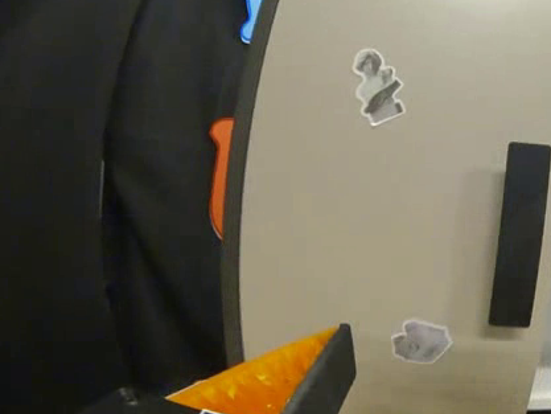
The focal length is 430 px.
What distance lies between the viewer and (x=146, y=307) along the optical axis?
3.116ft

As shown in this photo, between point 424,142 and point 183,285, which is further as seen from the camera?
point 183,285

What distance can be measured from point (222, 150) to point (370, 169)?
587mm

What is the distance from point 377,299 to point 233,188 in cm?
14.6

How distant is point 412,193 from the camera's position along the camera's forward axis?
0.947 ft

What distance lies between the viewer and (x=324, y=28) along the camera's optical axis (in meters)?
0.30

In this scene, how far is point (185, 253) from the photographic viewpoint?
89.6cm

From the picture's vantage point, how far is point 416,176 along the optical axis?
286 mm

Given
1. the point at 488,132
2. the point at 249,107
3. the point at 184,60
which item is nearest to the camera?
the point at 488,132

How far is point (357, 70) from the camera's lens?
0.29m

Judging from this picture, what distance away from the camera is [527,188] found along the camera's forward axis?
22.7 cm

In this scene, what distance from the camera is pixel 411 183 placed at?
11.34 inches

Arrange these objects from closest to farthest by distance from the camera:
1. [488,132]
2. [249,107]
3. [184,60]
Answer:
[488,132]
[249,107]
[184,60]

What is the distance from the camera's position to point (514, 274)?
0.773ft

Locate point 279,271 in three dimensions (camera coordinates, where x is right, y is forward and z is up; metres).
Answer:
(0.001, 0.334, -0.057)

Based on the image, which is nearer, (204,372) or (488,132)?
(488,132)

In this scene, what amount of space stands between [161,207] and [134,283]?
0.735 ft

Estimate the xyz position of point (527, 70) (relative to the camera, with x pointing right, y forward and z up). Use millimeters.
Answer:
(176, 247, 112)

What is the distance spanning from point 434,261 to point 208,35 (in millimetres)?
768

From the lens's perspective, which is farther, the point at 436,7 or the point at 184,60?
the point at 184,60

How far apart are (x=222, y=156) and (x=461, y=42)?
63.4 centimetres

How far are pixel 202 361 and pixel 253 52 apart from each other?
81.9 centimetres

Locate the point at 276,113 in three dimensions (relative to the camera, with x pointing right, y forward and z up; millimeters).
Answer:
(-1, 321, 80)
